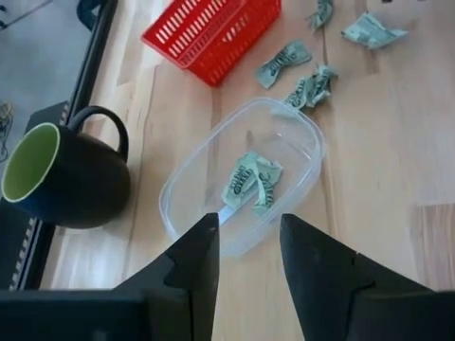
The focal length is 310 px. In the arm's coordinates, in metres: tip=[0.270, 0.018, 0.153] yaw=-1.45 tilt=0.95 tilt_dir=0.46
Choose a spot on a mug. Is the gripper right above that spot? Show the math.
Mug: pixel (64, 183)
Spot straight below the gripper: (324, 292)
Gap right in the picture ≈ -0.204 m
Gap up in the picture ≈ 0.097 m
Picture right, in the arm's axes = (cos(yaw), sin(yaw)) = (cos(-1.45), sin(-1.45)) = (0.121, -0.993)
Picture up, in the arm's axes = (-sin(yaw), cos(yaw)) = (0.993, 0.121)
Move = gap right × picture right + gap up × picture up = -0.204 × (0.121, -0.993) + 0.097 × (0.993, 0.121) = (0.072, 0.214) m
Target = tip + move = (0.270, 0.018) + (0.072, 0.214) = (0.342, 0.232) m
Distance to move = √(0.072² + 0.214²) = 0.226 m
Lined up (within 0.02 m)? 0.226 ≥ 0.02, so no
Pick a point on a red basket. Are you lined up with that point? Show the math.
Red basket: pixel (218, 43)
Spot straight below the gripper: (324, 292)
Gap right in the picture ≈ -0.059 m
Gap up in the picture ≈ 0.247 m
Picture right, in the arm's axes = (cos(yaw), sin(yaw)) = (cos(-1.45), sin(-1.45)) = (0.121, -0.993)
Picture up, in the arm's axes = (-sin(yaw), cos(yaw)) = (0.993, 0.121)
Move = gap right × picture right + gap up × picture up = -0.059 × (0.121, -0.993) + 0.247 × (0.993, 0.121) = (0.238, 0.088) m
Target = tip + move = (0.270, 0.018) + (0.238, 0.088) = (0.508, 0.106) m
Distance to move = √(0.238² + 0.088²) = 0.254 m
Lined up (within 0.02 m)? 0.254 ≥ 0.02, so no
